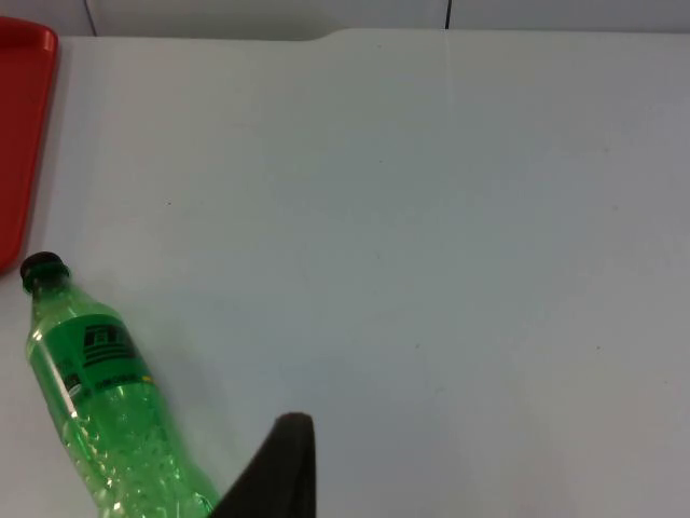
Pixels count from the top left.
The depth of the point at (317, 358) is 18.0 inches.
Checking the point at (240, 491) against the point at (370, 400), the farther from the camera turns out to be the point at (370, 400).
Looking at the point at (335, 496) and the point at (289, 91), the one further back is the point at (289, 91).
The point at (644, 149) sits 23.7 inches from the camera.
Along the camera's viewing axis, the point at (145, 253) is 20.6 inches out.
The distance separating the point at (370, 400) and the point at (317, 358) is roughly 1.9 inches.
